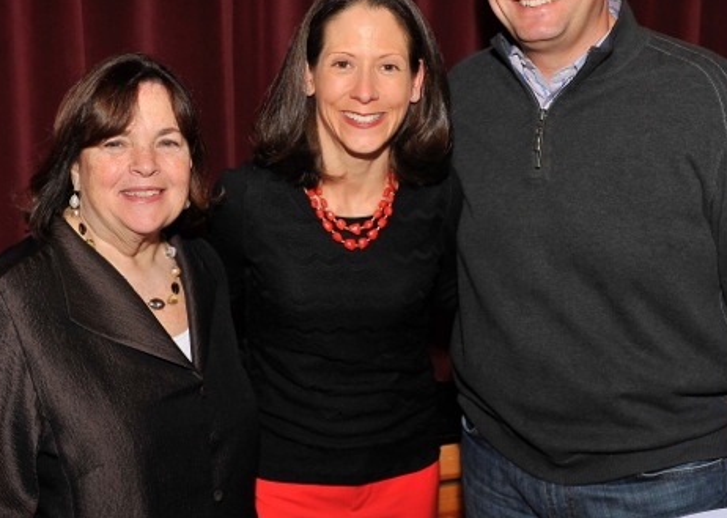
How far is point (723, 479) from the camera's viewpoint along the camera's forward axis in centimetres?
175

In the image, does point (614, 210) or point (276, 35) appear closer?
point (614, 210)

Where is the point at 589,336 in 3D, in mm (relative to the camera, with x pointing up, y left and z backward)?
(-125, -367, -1689)

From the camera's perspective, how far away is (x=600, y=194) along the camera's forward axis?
5.47ft

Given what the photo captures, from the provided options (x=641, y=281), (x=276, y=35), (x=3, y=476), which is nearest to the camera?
(x=3, y=476)

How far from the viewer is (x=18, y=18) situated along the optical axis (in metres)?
2.42

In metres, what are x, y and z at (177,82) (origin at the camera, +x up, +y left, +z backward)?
(0.28, 0.29, -1.63)

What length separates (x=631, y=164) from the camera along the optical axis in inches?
65.0

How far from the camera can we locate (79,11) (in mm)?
2468

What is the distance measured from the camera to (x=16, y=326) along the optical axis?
141cm

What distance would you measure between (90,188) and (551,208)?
73 centimetres

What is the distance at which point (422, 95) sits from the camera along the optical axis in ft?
6.20

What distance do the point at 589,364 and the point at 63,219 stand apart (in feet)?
2.82

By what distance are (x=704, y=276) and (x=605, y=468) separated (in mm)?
354

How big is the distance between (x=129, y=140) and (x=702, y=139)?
0.88 m

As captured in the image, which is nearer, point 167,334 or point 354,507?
point 167,334

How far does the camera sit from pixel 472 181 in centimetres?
186

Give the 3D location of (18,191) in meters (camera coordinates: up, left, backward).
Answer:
(0.16, 0.83, -2.50)

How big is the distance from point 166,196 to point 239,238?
259mm

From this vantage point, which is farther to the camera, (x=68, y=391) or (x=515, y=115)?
(x=515, y=115)

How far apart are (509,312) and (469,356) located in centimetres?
16

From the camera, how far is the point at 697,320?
1672mm

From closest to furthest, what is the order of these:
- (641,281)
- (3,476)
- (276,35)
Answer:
(3,476) < (641,281) < (276,35)
